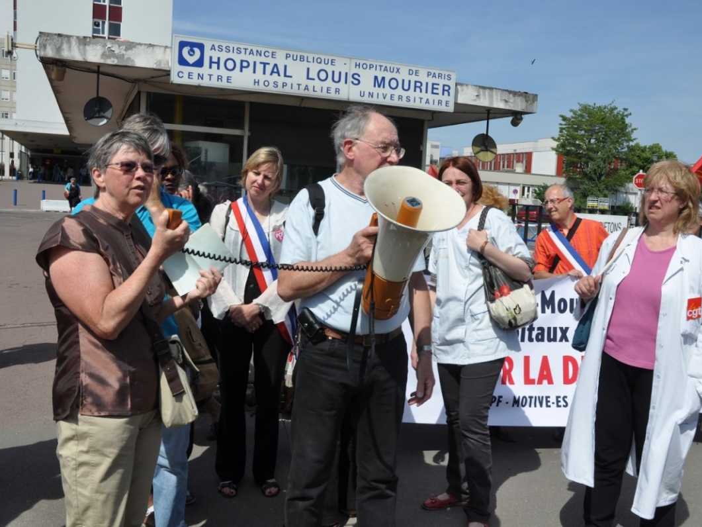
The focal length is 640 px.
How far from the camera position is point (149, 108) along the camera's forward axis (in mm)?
10131

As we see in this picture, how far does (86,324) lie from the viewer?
226 cm

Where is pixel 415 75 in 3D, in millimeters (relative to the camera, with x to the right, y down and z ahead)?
(933, -2707, 9246)

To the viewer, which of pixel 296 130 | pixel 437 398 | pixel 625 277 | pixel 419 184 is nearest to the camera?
pixel 419 184

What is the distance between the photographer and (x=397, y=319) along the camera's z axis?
9.37 feet

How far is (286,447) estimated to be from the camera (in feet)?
15.7

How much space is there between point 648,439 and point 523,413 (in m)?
1.74

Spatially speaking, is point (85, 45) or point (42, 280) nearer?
point (85, 45)

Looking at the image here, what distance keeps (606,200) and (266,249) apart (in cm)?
7156

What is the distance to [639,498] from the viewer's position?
335 centimetres

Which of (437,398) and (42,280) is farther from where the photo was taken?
(42,280)

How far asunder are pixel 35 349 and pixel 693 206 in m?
6.74

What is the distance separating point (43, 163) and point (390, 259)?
76844mm

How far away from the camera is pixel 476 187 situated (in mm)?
3912

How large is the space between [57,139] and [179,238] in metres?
58.9

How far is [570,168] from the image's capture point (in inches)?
3059

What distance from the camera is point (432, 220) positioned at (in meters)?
2.45

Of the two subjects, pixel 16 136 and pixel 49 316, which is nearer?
pixel 49 316

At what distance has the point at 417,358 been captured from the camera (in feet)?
10.3

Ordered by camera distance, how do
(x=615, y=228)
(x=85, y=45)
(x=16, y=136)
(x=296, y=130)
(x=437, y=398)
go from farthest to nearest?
(x=16, y=136), (x=615, y=228), (x=296, y=130), (x=85, y=45), (x=437, y=398)

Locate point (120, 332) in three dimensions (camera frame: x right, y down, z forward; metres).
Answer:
(-0.82, 0.24, 2.31)

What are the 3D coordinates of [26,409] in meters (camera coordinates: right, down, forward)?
(-2.67, 1.20, 5.35)

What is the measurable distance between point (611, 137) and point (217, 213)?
255 ft
